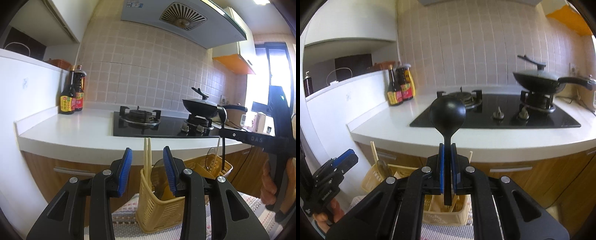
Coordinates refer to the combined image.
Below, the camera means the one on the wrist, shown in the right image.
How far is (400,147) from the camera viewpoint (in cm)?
33.0

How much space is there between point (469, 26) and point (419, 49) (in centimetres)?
40.4

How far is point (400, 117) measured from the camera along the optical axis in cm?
49.8

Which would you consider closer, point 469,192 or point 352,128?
point 469,192

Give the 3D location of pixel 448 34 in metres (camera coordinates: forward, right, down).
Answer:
(0.633, 0.008, -0.603)

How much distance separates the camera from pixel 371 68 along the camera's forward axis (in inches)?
25.35

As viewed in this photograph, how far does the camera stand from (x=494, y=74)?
2.283 feet

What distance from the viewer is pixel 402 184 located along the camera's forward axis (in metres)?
0.068

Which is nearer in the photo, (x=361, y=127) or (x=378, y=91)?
(x=361, y=127)

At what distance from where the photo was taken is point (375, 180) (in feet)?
0.567

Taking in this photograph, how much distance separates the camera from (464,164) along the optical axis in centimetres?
8.6

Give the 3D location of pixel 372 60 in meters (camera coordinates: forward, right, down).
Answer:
(0.810, -0.716, -0.579)

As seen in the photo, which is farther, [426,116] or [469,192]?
[426,116]

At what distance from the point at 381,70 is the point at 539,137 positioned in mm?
926

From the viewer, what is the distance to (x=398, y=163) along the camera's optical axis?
1.350 ft

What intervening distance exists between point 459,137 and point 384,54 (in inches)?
38.21

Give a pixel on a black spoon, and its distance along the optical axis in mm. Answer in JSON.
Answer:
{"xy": [447, 112], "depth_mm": 109}

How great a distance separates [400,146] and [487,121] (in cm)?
29.2

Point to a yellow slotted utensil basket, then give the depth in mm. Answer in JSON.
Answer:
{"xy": [446, 216], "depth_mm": 109}
